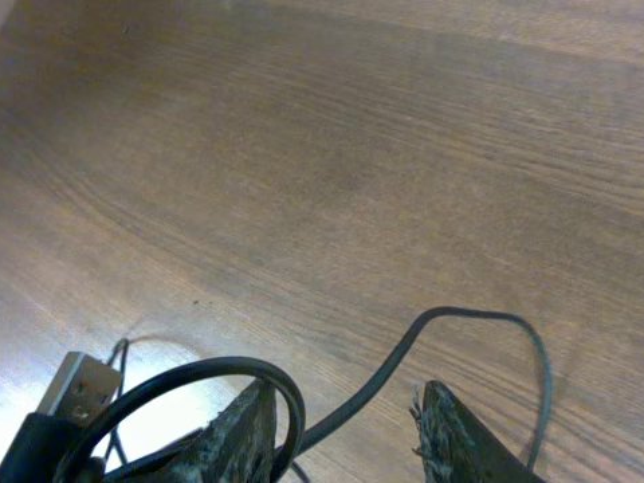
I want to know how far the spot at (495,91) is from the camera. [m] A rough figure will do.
It's about 0.32 m away.
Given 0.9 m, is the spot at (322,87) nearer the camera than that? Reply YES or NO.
YES
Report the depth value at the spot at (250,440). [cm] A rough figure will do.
Depth: 7 cm.
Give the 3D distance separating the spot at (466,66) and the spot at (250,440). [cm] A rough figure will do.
roughly 34 cm
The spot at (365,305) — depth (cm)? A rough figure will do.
Somewhere near 31 cm.
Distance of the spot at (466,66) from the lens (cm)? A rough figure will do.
Roughly 34 cm from the viewpoint.
